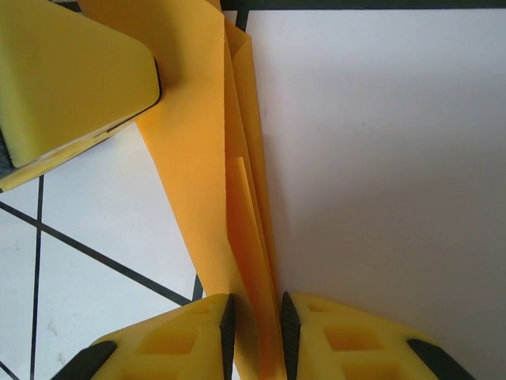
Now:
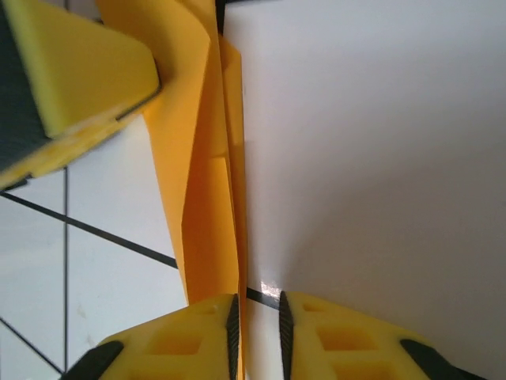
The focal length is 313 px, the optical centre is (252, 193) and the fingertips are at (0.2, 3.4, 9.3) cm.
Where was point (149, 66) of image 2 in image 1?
[151, 73]
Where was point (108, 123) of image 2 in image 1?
[96, 136]
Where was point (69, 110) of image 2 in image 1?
[44, 135]
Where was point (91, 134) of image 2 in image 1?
[74, 148]
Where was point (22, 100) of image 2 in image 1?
out of view
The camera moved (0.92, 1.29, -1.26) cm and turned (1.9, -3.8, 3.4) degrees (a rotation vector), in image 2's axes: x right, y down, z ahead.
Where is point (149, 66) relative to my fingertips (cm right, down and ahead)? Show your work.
Same point in image 1: (151, 73)
Lens distortion: small
With the camera's turn undone = (151, 73) rotated by (-1.9, 3.8, -3.4) degrees = (168, 92)
Disparity in y = 92 - 66 = 26 px
Pixels from centre = 92 - 193 = -101 px
Depth = (focal length × move down - pixels from centre × move ahead) / disparity = (313 × 1.29 - (-101) × (-1.26)) / 26 = (403.77 - 127.26) / 26 = 276.51 / 26 = 10.6 cm
Right of the camera = (x - centre x) × depth / focal length = (149 - 252) × 10.6 / 313 = -3.5 cm
Down from the camera = (y - centre y) × depth / focal length = (66 - 193) × 10.6 / 313 = -4.3 cm
From the fingertips = (right, down, depth) - fingertips = (-3.5, -4.3, 10.6) - (0.2, 3.4, 9.3) = (-3.7, -7.7, 1.3) cm
Between the fingers? no
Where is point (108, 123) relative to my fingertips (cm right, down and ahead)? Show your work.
Same point in image 1: (96, 136)
Lens distortion: small
With the camera's turn undone = (96, 136) rotated by (-1.9, 3.8, -3.4) degrees = (119, 157)
Disparity in y = 157 - 123 = 34 px
Pixels from centre = 157 - 193 = -36 px
Depth = (focal length × move down - pixels from centre × move ahead) / disparity = (313 × 1.29 - (-36) × (-1.26)) / 34 = (403.77 - 45.36) / 34 = 358.41 / 34 = 10.5 cm
Right of the camera = (x - centre x) × depth / focal length = (108 - 252) × 10.5 / 313 = -4.8 cm
Down from the camera = (y - centre y) × depth / focal length = (123 - 193) × 10.5 / 313 = -2.3 cm
From the fingertips = (right, down, depth) - fingertips = (-4.8, -2.3, 10.5) - (0.2, 3.4, 9.3) = (-5.0, -5.7, 1.2) cm
Between the fingers? no
